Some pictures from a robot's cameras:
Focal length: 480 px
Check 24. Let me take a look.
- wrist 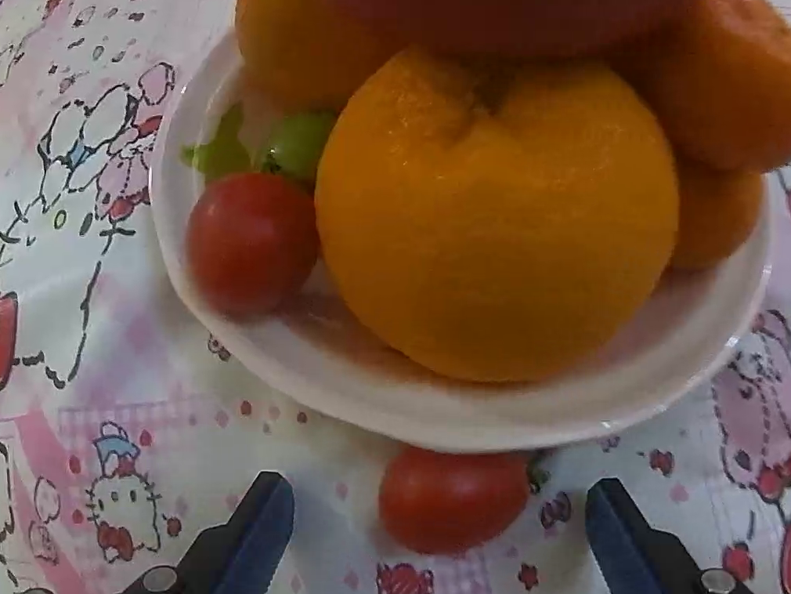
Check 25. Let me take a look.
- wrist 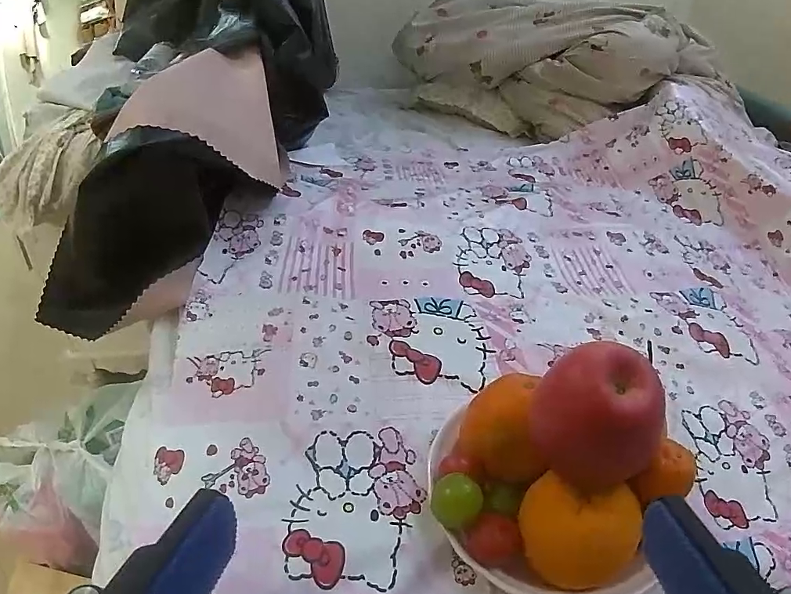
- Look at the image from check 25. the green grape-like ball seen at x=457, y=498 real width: 0.035m.
